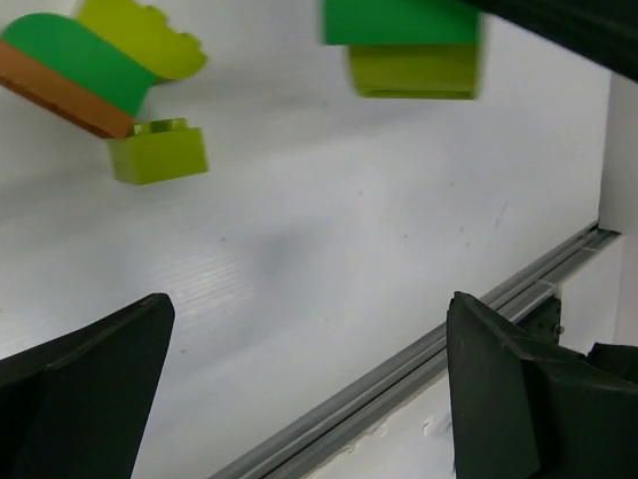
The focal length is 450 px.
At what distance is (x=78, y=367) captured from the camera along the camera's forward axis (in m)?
0.09

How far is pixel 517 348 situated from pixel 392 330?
26.3cm

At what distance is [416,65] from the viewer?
10.6 centimetres

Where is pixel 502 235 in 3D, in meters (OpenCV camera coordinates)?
(0.173, -0.004, 0.428)

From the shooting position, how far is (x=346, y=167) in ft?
0.95

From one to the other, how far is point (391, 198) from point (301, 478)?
20.4 centimetres

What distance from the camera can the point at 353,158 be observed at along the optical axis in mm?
292

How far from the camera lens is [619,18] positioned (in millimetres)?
68

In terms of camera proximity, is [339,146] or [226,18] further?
[339,146]

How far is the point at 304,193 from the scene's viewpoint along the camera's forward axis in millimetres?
271

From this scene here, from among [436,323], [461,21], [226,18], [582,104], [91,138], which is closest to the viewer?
[461,21]

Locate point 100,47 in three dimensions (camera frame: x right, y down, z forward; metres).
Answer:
(-0.079, -0.069, 0.162)

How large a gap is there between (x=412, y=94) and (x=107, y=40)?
0.382 ft

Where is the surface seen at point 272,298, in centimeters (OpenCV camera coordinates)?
(-2.8, 3.5, 26.9)

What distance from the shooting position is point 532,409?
0.07 meters

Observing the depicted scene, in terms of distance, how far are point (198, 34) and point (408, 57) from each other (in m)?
0.15

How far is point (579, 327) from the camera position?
576 millimetres

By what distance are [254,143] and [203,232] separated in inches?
2.17

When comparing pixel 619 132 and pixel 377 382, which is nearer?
pixel 377 382

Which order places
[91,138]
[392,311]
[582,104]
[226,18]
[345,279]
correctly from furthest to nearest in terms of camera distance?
[582,104] > [392,311] > [345,279] > [226,18] > [91,138]

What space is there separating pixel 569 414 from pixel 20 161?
0.659ft

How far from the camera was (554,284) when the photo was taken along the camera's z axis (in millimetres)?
511

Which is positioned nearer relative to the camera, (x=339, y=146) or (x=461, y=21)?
(x=461, y=21)
